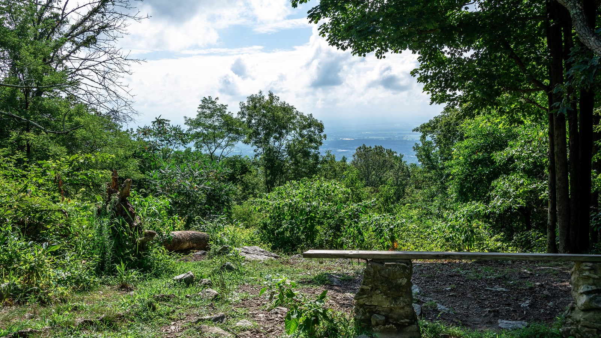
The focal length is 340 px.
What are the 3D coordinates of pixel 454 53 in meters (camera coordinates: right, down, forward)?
(3.17, -2.38, 6.90)

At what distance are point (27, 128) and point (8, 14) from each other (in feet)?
10.1

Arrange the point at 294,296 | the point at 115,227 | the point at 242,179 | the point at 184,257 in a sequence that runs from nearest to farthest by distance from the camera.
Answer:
the point at 294,296, the point at 115,227, the point at 184,257, the point at 242,179

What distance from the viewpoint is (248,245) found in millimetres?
7648

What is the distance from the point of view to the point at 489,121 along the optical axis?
12.8 meters

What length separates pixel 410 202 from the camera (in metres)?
29.6

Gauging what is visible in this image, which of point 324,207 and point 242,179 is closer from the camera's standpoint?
point 324,207

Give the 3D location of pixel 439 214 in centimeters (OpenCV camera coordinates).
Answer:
(749, 246, 1811)

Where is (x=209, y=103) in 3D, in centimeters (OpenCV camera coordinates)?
(-626, -448, 2305)

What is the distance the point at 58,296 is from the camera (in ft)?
12.9

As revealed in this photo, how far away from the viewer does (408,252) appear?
342 cm

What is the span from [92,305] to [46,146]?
6.68m

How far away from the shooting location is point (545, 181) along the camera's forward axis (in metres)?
8.46

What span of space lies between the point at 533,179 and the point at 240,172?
18390 millimetres

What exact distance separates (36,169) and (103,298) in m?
3.23

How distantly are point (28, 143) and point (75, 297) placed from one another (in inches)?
266

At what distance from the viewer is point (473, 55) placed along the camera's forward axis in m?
6.58

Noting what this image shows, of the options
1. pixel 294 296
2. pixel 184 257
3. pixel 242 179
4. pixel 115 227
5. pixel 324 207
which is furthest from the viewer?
pixel 242 179

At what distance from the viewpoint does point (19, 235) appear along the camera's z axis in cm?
482

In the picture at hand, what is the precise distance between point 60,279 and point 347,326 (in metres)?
3.60

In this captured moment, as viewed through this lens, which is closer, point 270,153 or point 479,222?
point 479,222

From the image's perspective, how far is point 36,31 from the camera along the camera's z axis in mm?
10070

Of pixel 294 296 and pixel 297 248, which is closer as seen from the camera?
pixel 294 296
